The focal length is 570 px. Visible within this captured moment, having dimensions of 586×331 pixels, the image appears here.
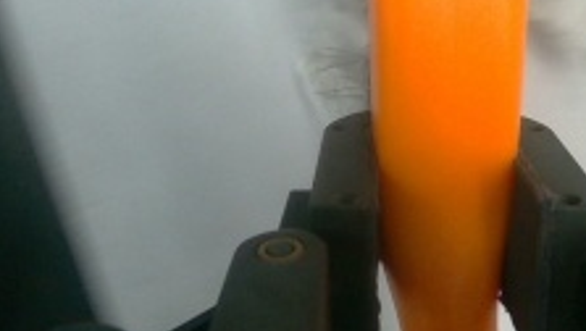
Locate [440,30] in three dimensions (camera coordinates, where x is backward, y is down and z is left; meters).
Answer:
(-0.077, -0.019, -0.021)

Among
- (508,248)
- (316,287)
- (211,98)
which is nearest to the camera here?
(316,287)

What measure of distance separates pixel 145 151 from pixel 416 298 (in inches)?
3.98

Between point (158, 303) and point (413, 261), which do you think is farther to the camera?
point (158, 303)

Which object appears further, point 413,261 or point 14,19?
point 14,19

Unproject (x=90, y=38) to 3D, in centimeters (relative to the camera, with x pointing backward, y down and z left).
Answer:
(-16.8, -3.6, 5.6)

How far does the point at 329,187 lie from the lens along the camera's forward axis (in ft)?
0.267

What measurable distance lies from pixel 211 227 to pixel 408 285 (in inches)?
3.38

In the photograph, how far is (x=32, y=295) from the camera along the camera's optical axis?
179 millimetres

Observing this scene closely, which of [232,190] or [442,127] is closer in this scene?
[442,127]

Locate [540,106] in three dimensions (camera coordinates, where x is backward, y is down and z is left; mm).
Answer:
(-149, -16, -68)

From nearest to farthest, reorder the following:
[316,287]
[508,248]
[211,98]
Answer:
[316,287], [508,248], [211,98]

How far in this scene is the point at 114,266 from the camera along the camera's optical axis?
17.3cm

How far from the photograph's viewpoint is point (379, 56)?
83mm

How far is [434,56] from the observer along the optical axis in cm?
7.8

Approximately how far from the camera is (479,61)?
7.7cm

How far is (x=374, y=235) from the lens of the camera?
0.077m

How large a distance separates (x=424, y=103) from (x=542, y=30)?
88 millimetres

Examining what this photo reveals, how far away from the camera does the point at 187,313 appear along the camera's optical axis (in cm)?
17.1

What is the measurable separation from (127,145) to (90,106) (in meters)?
0.015

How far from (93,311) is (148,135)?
0.174 feet

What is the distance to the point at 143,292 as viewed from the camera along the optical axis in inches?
6.79

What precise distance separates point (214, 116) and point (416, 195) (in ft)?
0.296
